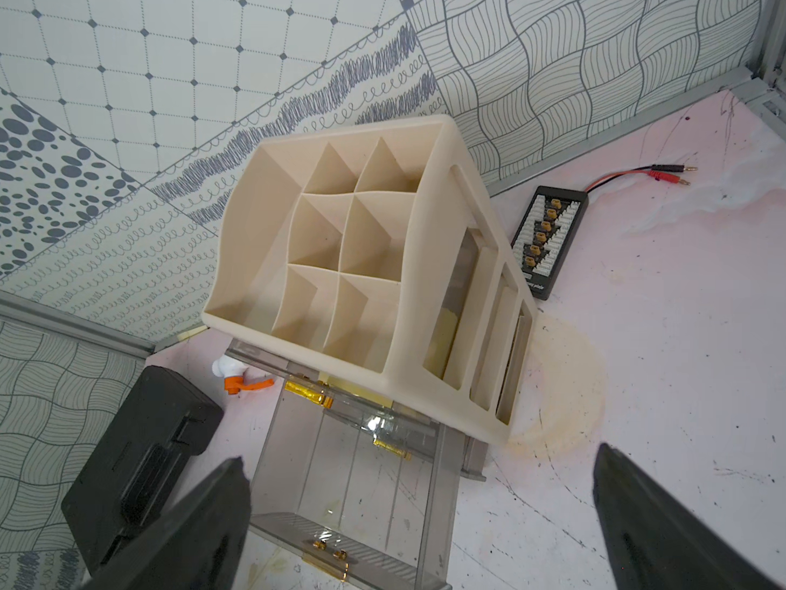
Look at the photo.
Give the horizontal offset in the image from the fingertips to the black connector board seen at (547, 231).
A) 16.4 cm to the left
B) 16.4 cm to the right
B
how far ahead along the gripper direction is the black connector board seen at (547, 231)
A) 62.0 cm
B) 37.9 cm
C) 101.6 cm
B
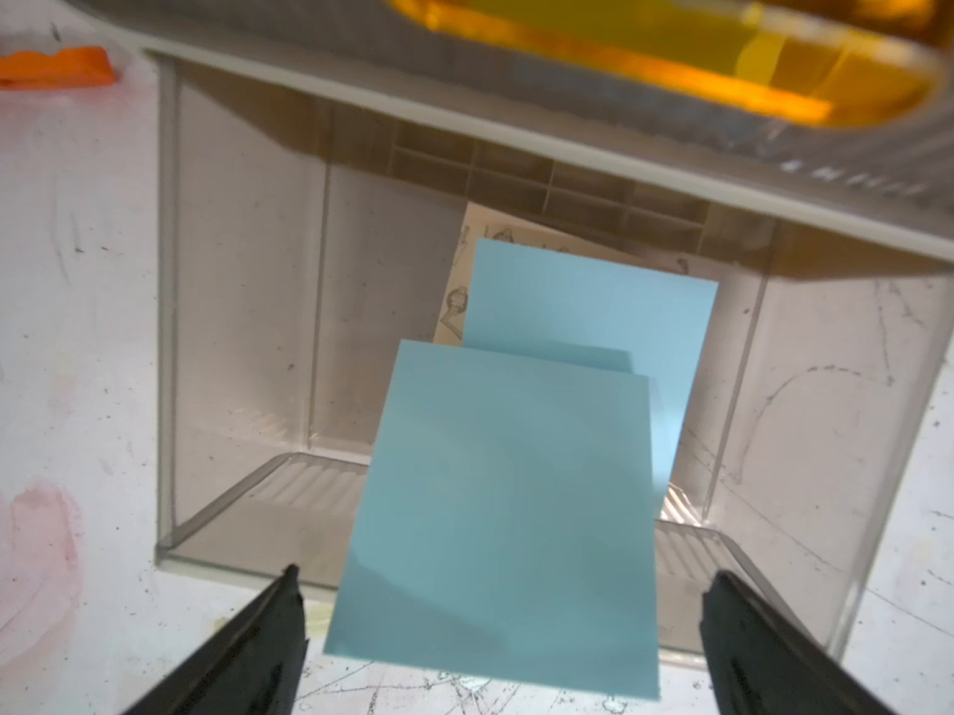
Give the horizontal offset in the image from the fingertips to the light blue sticky note seen at (499, 580).
0.2 cm to the left.
how far ahead along the gripper direction is the light blue sticky note seen at (499, 580)
0.6 cm.
